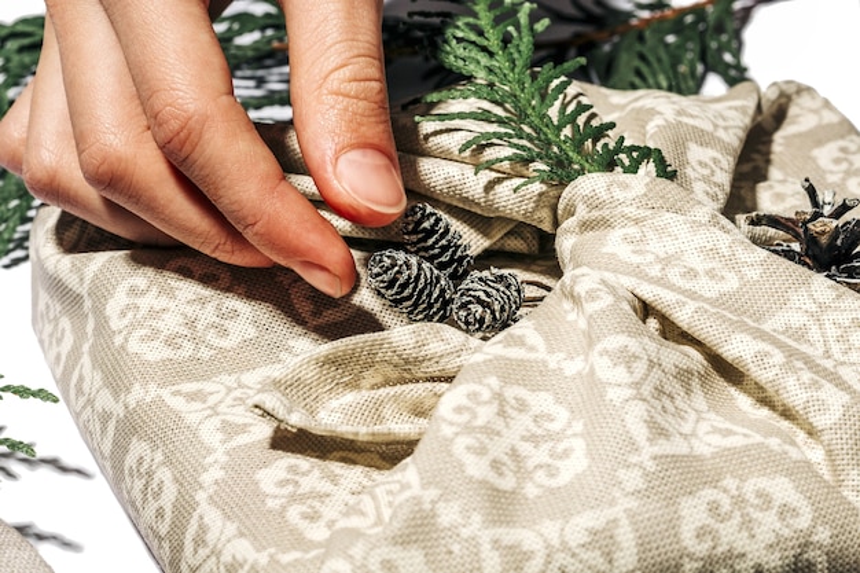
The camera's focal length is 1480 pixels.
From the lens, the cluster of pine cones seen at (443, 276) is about 28 cm away.
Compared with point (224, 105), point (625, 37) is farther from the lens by 11 cm.
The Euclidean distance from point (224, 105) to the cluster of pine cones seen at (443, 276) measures 5 cm.
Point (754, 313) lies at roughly 26 cm from the camera.
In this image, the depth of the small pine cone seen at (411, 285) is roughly 28 cm.
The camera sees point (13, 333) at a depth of 34 cm.
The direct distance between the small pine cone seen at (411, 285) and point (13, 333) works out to 11 cm.
